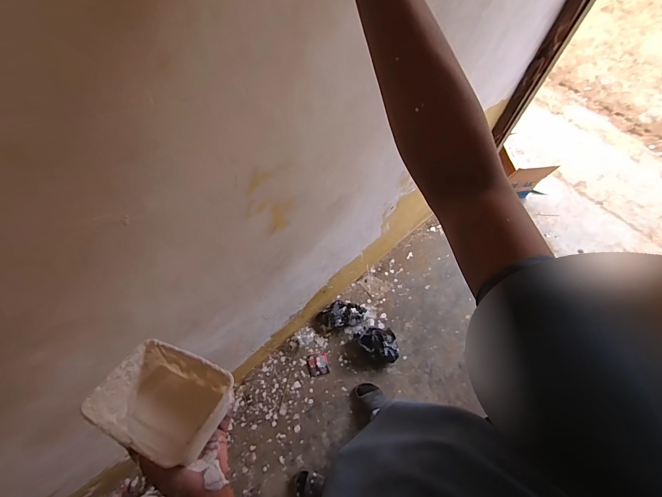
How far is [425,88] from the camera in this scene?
279 millimetres

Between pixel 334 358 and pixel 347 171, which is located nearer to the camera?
pixel 347 171

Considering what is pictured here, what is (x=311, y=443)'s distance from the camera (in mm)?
1284

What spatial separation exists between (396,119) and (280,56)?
0.203 meters

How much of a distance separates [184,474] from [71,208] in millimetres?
352

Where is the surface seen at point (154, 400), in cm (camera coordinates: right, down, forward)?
(-26.8, 23.1, 48.8)

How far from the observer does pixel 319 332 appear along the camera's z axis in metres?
1.481

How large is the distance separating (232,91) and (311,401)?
127.3 cm

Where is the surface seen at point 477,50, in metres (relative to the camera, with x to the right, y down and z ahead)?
(0.347, -0.468, 0.762)

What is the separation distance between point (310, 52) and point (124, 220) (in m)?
0.340

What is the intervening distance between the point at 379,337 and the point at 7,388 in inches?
46.64

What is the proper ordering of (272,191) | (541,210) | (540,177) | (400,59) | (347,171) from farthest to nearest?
(541,210), (540,177), (347,171), (272,191), (400,59)

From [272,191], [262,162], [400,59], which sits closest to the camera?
[400,59]

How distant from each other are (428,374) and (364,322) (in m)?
0.345

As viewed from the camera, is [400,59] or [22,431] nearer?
[400,59]

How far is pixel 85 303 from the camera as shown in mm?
495

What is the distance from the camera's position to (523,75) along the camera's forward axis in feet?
3.652

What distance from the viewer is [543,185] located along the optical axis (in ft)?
6.129

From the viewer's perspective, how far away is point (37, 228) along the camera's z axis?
1.260 ft

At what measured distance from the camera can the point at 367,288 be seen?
156.7 centimetres

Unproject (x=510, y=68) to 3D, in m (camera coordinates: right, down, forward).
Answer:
(0.558, -0.561, 1.000)

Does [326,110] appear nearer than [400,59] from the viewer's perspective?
No

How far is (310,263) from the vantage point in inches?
39.90
